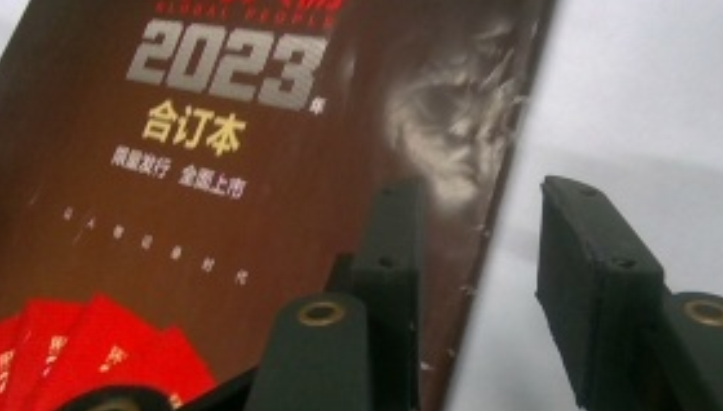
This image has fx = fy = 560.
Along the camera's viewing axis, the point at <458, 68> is 14 centimetres out.
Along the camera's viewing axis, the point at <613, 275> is 7 centimetres out.
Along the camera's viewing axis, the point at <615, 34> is 13 centimetres out.
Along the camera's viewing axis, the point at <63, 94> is 22 centimetres out.
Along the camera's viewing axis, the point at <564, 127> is 13 centimetres out.
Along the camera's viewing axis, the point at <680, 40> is 12 centimetres out.
